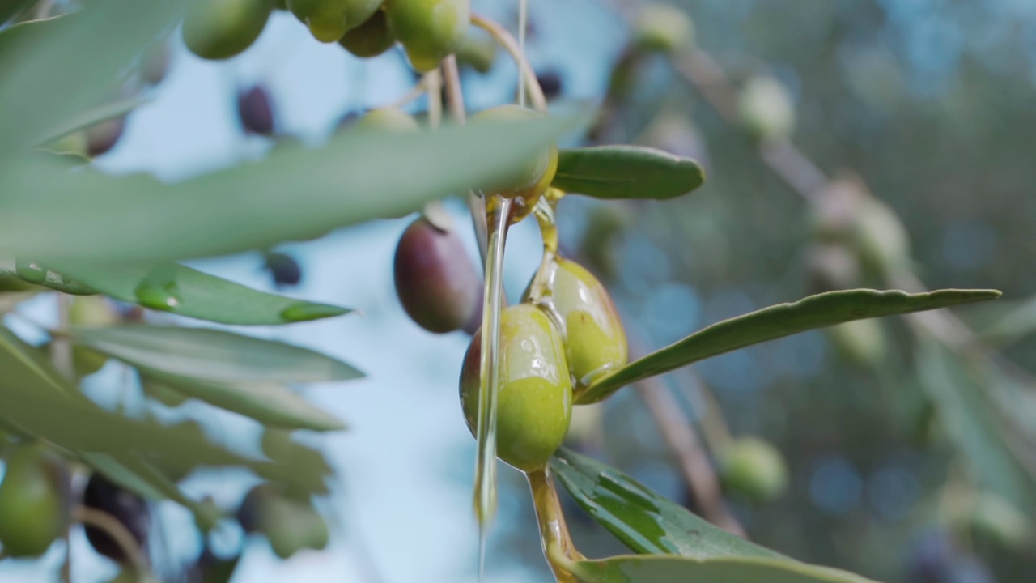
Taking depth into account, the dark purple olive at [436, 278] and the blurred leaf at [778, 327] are 3 in apart.
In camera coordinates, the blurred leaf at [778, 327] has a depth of 8 in.
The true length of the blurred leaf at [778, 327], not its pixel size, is 2 in.
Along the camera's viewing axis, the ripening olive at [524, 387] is 8 in out.
